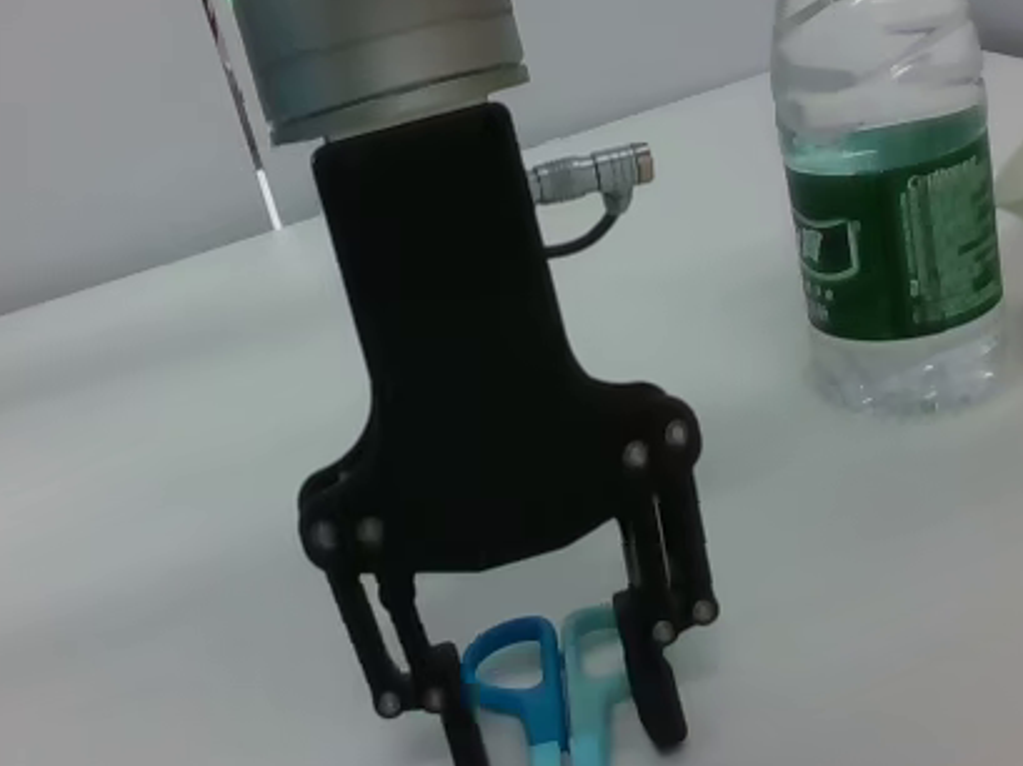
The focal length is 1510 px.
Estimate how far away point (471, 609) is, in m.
0.425
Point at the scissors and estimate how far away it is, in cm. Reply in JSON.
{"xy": [566, 714], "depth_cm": 36.4}
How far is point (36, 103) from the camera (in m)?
0.784
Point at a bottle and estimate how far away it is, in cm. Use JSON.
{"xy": [876, 43], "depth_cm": 42.4}
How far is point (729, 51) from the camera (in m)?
0.876
